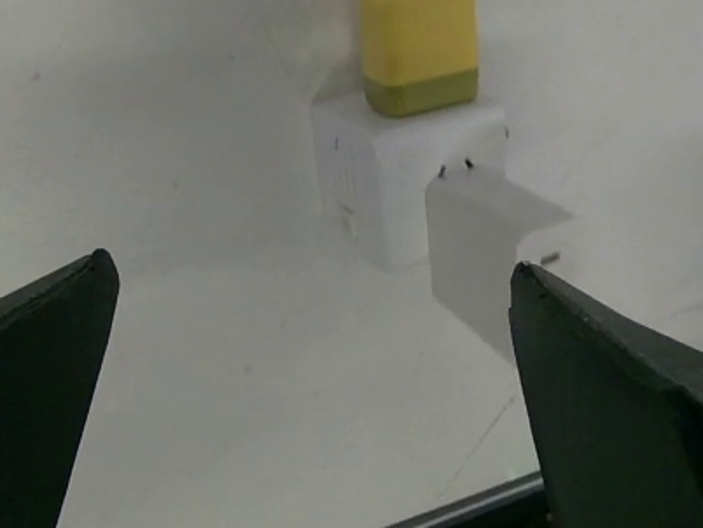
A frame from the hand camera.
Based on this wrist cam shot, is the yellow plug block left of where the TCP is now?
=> no
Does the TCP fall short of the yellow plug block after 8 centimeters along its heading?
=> yes
